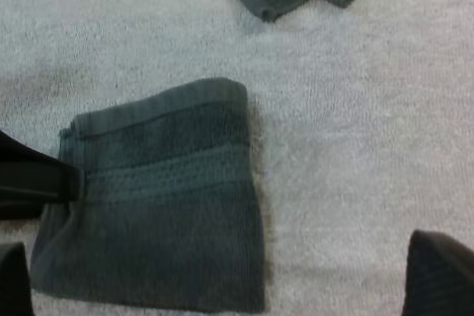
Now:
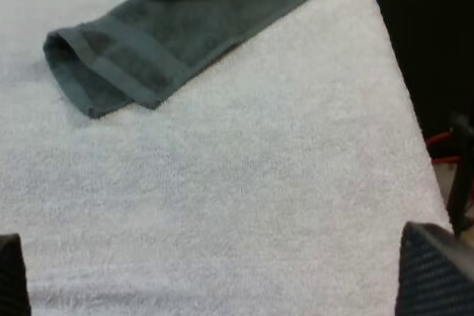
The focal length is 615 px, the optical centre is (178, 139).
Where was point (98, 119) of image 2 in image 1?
[273, 21]
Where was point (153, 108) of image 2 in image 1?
[344, 6]
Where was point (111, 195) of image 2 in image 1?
[298, 133]
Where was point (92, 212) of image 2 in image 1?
[276, 154]
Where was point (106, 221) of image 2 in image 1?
[294, 168]
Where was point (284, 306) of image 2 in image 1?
out of view
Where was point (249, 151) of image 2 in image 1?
out of view
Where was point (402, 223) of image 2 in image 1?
out of view
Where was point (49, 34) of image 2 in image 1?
out of view
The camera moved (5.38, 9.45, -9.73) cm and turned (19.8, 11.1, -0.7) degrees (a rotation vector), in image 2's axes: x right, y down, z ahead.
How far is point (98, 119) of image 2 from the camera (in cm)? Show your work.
In image 1: (273, 21)
Lens distortion: small
With the camera's turn undone = (273, 21) rotated by (-19.8, -11.1, 0.7) degrees = (152, 237)
Shift in y = 237 - 119 = 118 px
Pixels from centre = 237 - 139 = 98 px
Depth = (focal length · move down - pixels from centre · move ahead) / shift = (615 · 9.45 - 98 · (-9.73)) / 118 = (5811.75 - (-953.54)) / 118 = 6765.29 / 118 = 57.3 cm
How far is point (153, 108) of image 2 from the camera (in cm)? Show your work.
In image 1: (344, 6)
Lens distortion: small
With the camera's turn undone = (344, 6) rotated by (-19.8, -11.1, 0.7) degrees = (219, 224)
Shift in y = 224 - 108 = 116 px
Pixels from centre = 224 - 139 = 85 px
Depth = (focal length · move down - pixels from centre · move ahead) / shift = (615 · 9.45 - 85 · (-9.73)) / 116 = (5811.75 - (-827.05)) / 116 = 6638.8 / 116 = 57.2 cm
